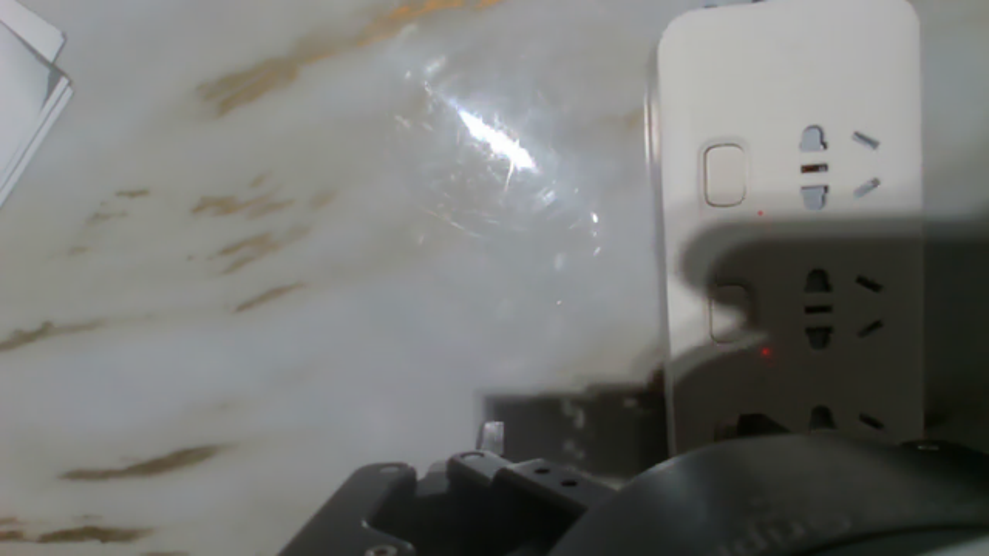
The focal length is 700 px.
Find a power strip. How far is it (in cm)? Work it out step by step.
Location: (784, 101)
Edge pixels: (661, 229), (920, 220)
Size in the image = sqrt((920 - 661)^2 + (229 - 220)^2) = 259 px
Real size: about 7.6 cm
Distance = focal length * real size / size in the image = 700 * 7.6 / 259 = 20.5 cm
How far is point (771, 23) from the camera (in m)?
0.207
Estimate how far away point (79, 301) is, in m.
0.269
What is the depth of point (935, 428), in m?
0.241
